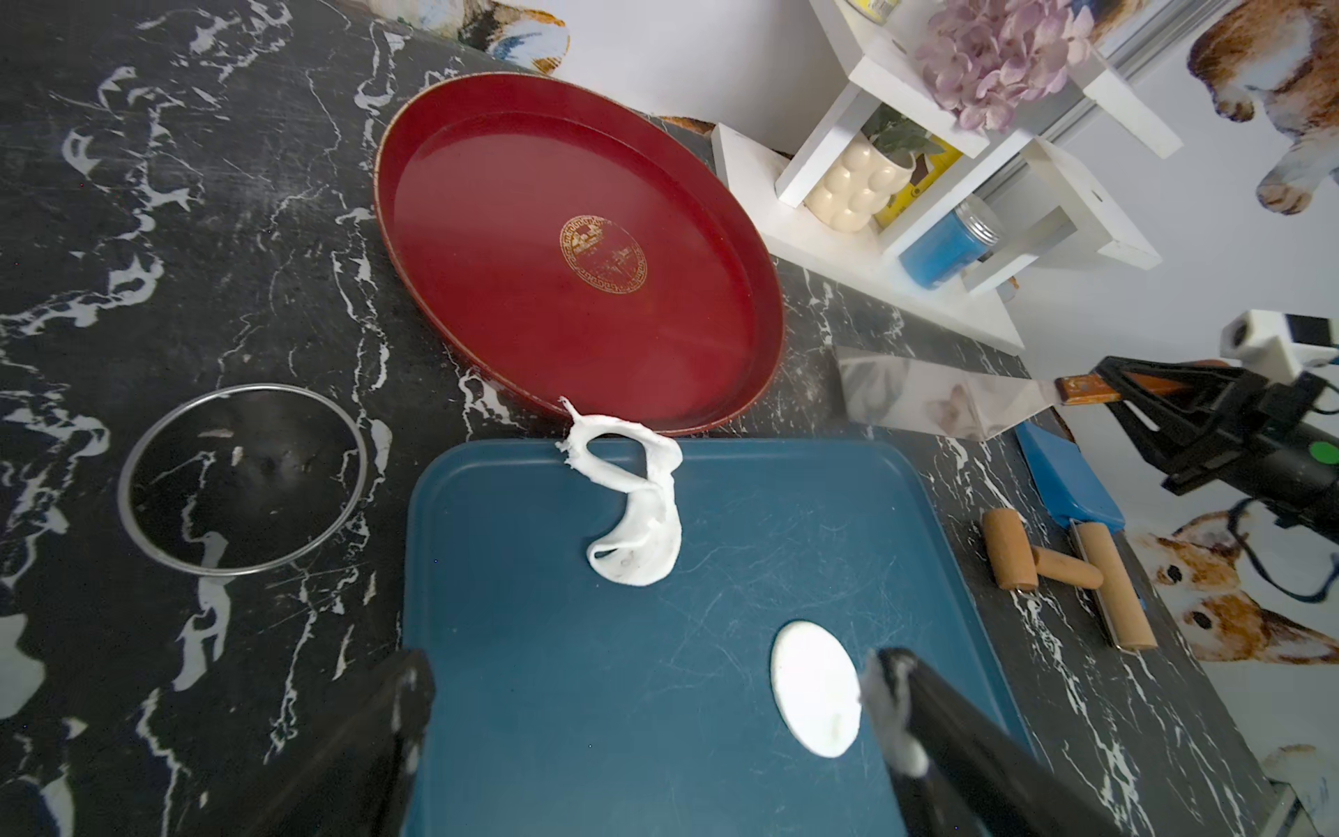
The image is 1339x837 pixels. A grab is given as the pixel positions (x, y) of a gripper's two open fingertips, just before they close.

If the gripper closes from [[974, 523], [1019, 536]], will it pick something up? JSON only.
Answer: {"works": true}

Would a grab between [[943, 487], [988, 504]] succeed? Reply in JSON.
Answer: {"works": false, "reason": "misses"}

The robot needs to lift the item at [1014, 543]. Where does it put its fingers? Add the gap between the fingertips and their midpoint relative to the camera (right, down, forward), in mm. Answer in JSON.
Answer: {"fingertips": [[981, 499], [1025, 607]], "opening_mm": 85, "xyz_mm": [297, 115, 401]}

